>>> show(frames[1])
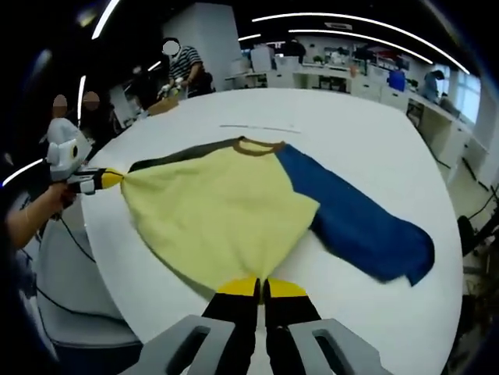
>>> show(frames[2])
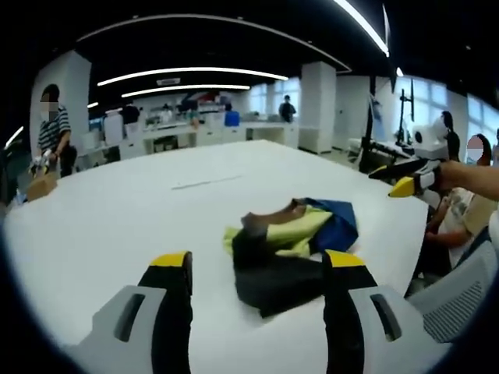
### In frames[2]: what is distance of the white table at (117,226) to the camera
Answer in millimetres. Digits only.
281

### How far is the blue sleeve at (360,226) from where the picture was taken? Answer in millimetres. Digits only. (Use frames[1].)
202

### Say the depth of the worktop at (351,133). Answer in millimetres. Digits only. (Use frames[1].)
375

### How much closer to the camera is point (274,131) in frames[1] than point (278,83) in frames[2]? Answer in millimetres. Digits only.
4372

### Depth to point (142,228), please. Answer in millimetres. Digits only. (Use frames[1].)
234

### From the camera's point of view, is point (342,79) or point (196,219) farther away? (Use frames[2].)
point (342,79)

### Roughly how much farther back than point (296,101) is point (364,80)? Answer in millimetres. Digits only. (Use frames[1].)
706

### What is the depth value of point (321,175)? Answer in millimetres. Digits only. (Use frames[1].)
281

